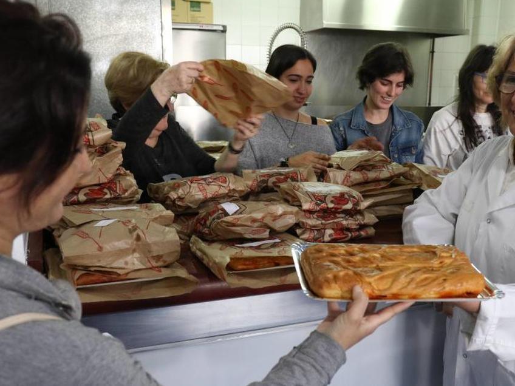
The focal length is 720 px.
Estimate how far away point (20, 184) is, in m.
0.888
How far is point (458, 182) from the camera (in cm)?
177.9
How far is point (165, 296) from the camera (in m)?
1.404
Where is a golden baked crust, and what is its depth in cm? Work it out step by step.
Position in the image: (390, 272)
Endpoints: (301, 266), (483, 277)
Size in pixels = sqrt((483 - 301)^2 + (277 - 266)^2) = 182 px
Actual size: about 33.3 cm
Depth = focal length * actual size / size in pixels = 720 * 33.3 / 182 = 131.7 cm
